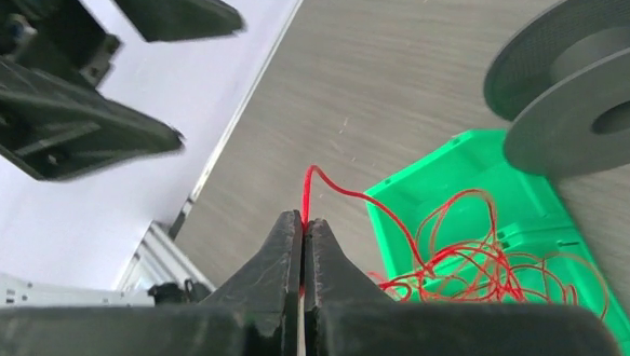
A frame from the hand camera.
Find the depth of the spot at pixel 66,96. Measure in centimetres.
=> 19.4
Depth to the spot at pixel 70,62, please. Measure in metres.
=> 0.250
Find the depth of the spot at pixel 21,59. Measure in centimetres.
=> 22.2
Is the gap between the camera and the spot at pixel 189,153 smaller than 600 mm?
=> no
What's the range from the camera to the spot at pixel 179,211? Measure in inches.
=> 37.4
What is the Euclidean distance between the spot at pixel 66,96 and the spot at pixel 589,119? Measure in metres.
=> 0.372
